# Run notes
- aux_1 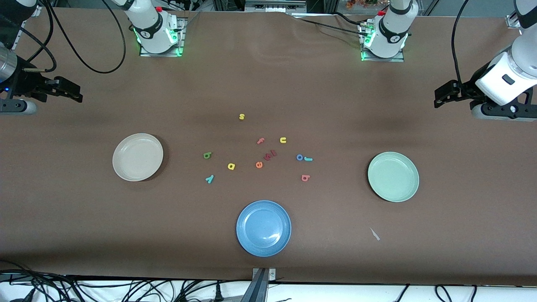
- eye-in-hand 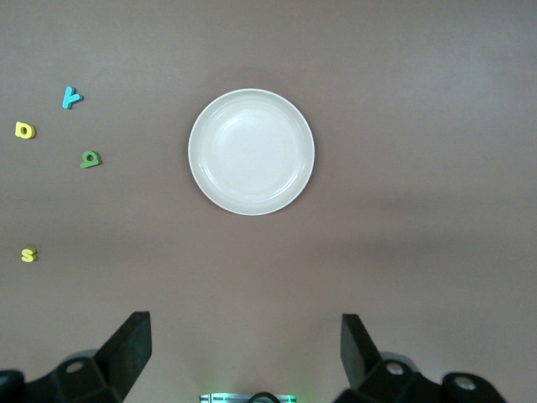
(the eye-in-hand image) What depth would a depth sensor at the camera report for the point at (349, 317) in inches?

Roughly 5.9 inches.

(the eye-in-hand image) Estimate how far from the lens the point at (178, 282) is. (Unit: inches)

Close to 23.2 inches.

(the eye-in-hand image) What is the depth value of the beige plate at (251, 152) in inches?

About 20.8 inches from the camera.

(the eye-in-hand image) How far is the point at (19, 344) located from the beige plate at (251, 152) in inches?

Straight line: 22.9 inches.

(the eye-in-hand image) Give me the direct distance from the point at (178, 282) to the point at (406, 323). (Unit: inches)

Looks like 17.0 inches.

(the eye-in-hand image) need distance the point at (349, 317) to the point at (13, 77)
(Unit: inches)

Best guess: 24.2 inches.

